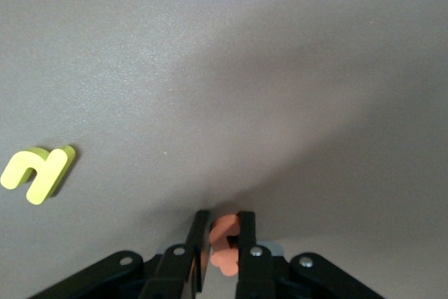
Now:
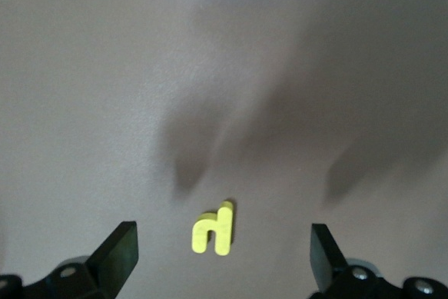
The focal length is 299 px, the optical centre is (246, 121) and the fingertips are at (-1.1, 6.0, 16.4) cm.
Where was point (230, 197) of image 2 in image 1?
[78, 145]
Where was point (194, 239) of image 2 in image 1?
[7, 169]
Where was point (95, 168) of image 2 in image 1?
out of view
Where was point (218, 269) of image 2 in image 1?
[20, 218]
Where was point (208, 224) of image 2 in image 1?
[33, 161]
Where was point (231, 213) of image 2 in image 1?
[67, 160]
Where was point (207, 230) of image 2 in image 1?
[29, 166]
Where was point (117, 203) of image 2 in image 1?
out of view
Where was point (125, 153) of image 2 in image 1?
out of view
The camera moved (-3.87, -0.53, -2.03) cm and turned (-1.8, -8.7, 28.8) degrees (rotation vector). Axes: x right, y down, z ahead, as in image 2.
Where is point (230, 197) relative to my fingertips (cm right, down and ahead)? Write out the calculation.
Match in image 1: (78, 145)
Lens distortion: small
With the camera's turn undone = (78, 145) rotated by (1.8, 8.7, -28.8) degrees = (160, 197)
Shift in x = 160 − 230 = -70 px
Pixels from centre = 160 − 246 = -86 px
Depth = (focal length × move right − pixels from centre × move ahead) / shift = (299 × (-3.87) − (-86) × (-2.03)) / (-70) = (-1157.13 − 174.58) / (-70) = -1331.71 / (-70) = 19.0 cm
Right of the camera = (x − centre x) × depth / focal length = (230 − 246) × 19.0 / 299 = -1.0 cm
Down from the camera = (y − centre y) × depth / focal length = (197 − 121) × 19.0 / 299 = 4.8 cm
From the fingertips = (right, down, depth) − fingertips = (-1.0, 4.8, 19.0) − (-1.1, 6.0, 16.4) = (0.1, -1.2, 2.6) cm
Between the fingers? no
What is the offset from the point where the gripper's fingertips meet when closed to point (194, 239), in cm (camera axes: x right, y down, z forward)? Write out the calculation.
Match in image 1: (7, 169)
Lens distortion: small
With the camera's turn undone = (7, 169) rotated by (1.8, 8.7, -28.8) degrees = (117, 244)
Shift in x = 117 − 194 = -77 px
Pixels from centre = 117 − 246 = -129 px
Depth = (focal length × move right − pixels from centre × move ahead) / shift = (299 × (-3.87) − (-129) × (-2.03)) / (-77) = (-1157.13 − 261.87) / (-77) = -1419 / (-77) = 18.4 cm
Right of the camera = (x − centre x) × depth / focal length = (194 − 246) × 18.4 / 299 = -3.2 cm
Down from the camera = (y − centre y) × depth / focal length = (239 − 121) × 18.4 / 299 = 7.3 cm
From the fingertips = (right, down, depth) − fingertips = (-3.2, 7.3, 18.4) − (-1.1, 6.0, 16.4) = (-2.1, 1.3, 2.0) cm
Between the fingers? no
